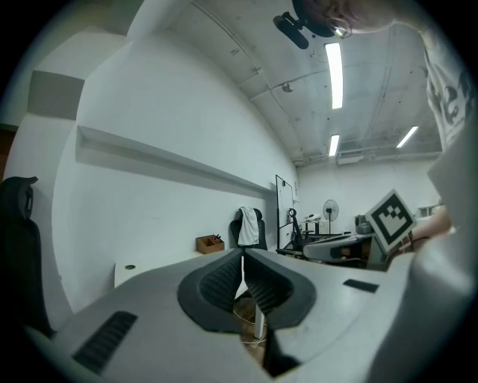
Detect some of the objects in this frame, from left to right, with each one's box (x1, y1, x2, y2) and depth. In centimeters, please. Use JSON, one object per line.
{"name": "brown wooden box", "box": [196, 236, 225, 254], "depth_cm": 95.1}
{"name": "black office chair", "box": [230, 209, 294, 255], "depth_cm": 130.6}
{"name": "white towel", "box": [238, 207, 259, 245], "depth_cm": 124.9}
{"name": "whiteboard", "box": [276, 176, 294, 228], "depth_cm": 230.2}
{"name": "black office chair", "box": [289, 209, 313, 252], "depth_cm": 206.8}
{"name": "standing fan", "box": [323, 200, 339, 237], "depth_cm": 367.4}

